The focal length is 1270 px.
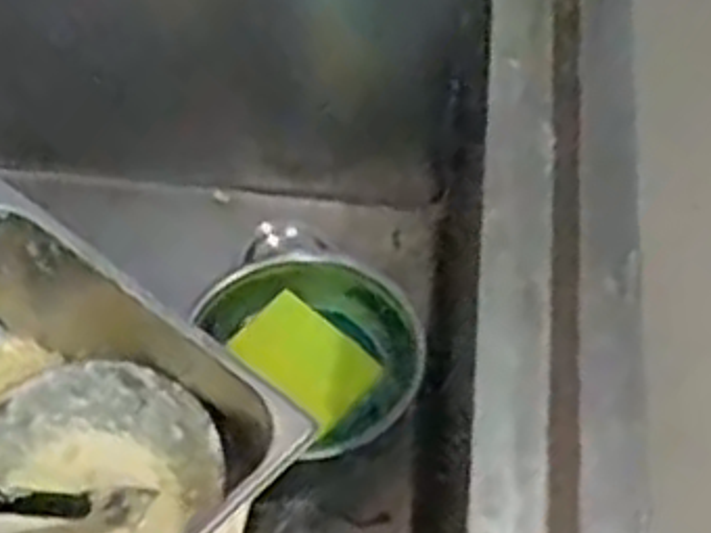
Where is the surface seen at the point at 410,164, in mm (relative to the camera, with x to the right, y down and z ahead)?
(46, -85, 1080)

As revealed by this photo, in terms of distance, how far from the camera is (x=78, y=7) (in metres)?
1.002

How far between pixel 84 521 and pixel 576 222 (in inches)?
16.74

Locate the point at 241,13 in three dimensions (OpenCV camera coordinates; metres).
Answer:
(-0.090, -0.198, 1.010)

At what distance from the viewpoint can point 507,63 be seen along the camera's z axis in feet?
2.615

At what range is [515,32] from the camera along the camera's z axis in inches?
31.32

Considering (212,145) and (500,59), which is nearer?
(500,59)

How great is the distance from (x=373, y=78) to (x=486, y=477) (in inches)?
19.08

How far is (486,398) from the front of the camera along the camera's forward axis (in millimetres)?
655

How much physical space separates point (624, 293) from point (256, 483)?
0.984 ft

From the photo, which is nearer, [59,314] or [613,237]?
[613,237]

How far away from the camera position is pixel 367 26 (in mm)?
1004

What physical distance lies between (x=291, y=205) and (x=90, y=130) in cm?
18.4

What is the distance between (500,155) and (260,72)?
0.349 metres

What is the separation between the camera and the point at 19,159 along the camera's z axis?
110.2 centimetres

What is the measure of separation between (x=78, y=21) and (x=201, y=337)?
1.020ft

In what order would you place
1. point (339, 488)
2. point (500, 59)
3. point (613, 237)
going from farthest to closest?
1. point (339, 488)
2. point (500, 59)
3. point (613, 237)

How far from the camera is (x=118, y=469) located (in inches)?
36.51

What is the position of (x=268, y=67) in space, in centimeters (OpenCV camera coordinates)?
(-7.1, -16.1, 104.7)

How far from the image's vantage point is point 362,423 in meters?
0.960

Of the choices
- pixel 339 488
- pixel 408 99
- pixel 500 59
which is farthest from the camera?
pixel 408 99

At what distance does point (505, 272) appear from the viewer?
69.2cm
